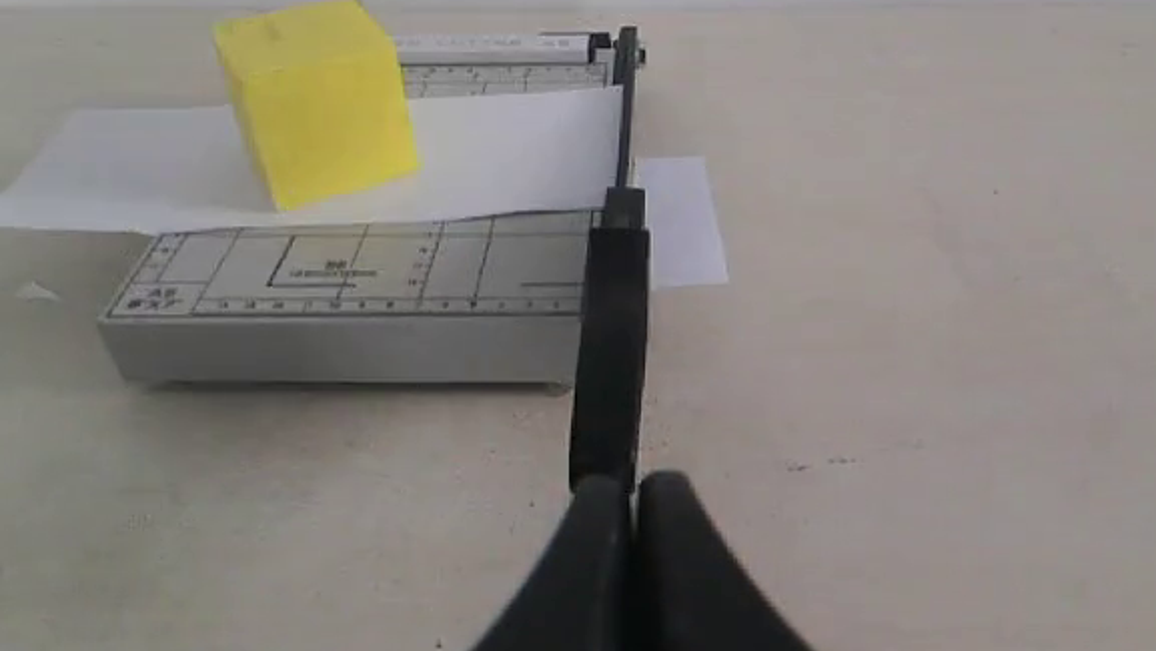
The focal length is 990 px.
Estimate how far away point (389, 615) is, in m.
0.30
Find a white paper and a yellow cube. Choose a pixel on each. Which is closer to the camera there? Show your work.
White paper: at (688, 253), depth: about 43.9 cm
Yellow cube: at (313, 71), depth: about 38.1 cm
Comparison: 38.1 < 43.9
Answer: yellow cube
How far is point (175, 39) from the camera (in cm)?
63.9
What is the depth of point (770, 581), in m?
0.31
